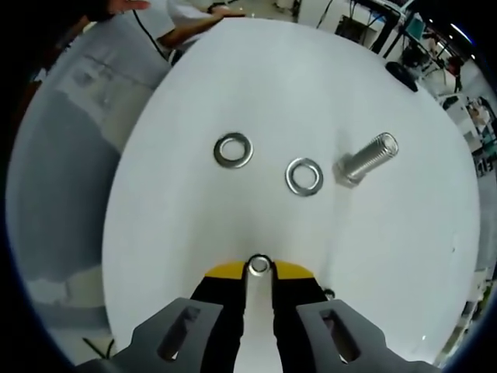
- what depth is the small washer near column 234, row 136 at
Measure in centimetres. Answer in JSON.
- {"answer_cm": 14.9}
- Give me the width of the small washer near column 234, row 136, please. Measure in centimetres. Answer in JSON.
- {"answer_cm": 3.6}
